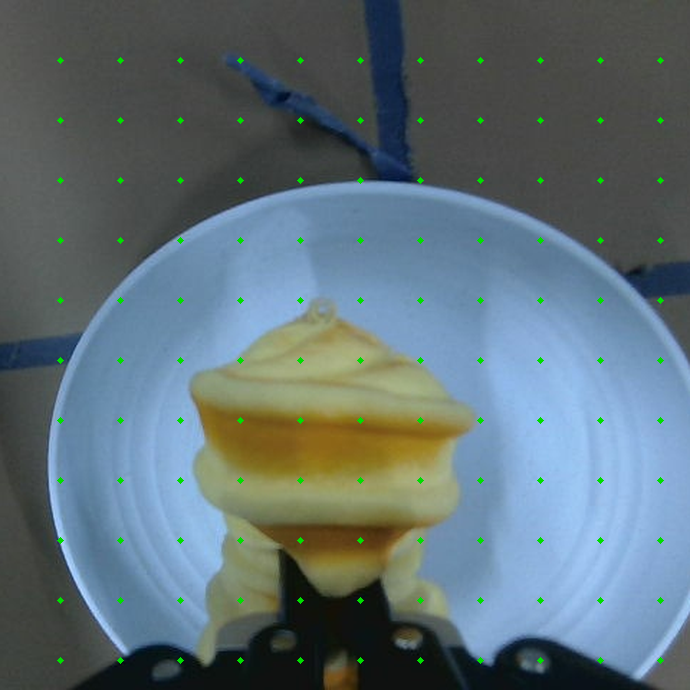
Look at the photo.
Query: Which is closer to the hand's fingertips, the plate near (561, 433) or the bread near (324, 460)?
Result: the bread
